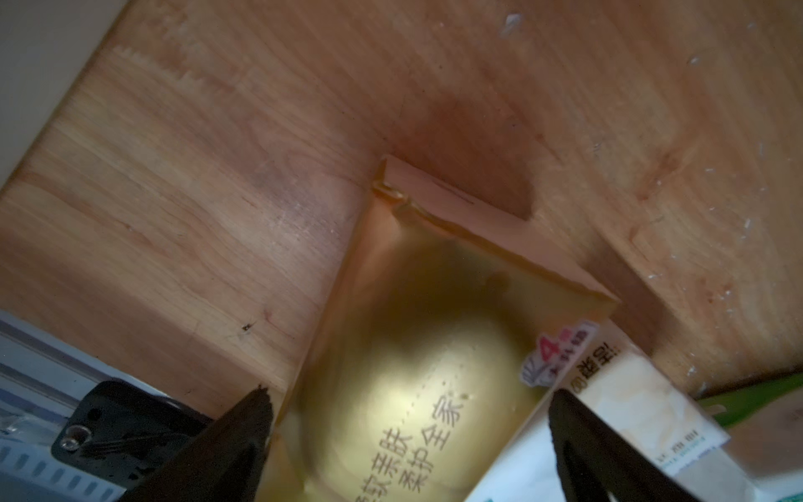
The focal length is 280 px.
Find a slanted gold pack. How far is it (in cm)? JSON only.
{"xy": [461, 314], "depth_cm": 7.8}
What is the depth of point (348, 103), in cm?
12.3
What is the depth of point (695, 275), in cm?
16.3
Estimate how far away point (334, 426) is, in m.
0.090
